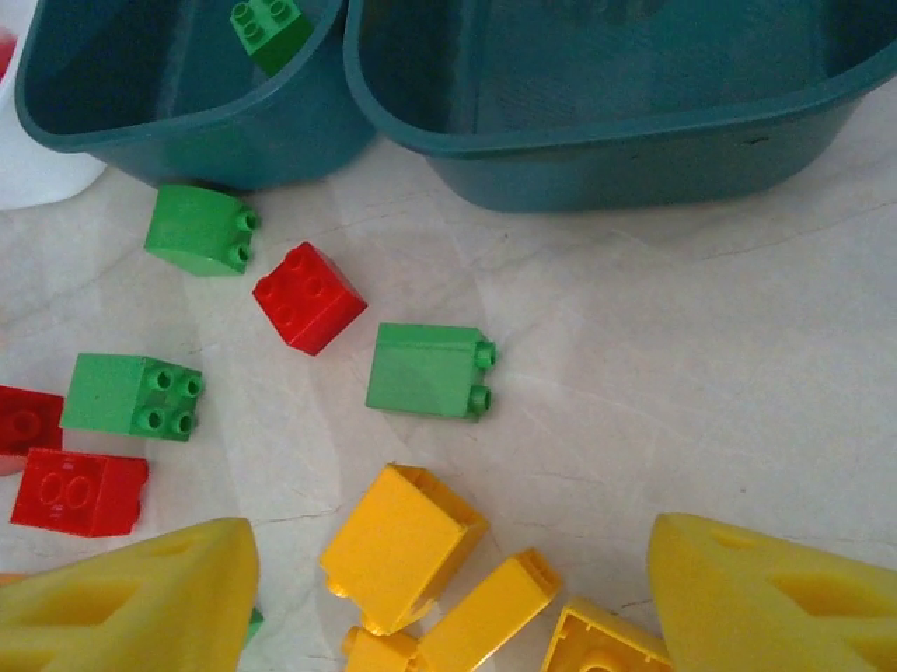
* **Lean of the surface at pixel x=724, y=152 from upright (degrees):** 8
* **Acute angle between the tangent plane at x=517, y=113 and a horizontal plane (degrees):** 2
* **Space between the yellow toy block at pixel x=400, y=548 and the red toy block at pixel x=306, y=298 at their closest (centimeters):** 6.5
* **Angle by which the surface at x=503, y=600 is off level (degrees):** 1
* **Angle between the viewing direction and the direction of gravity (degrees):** 24
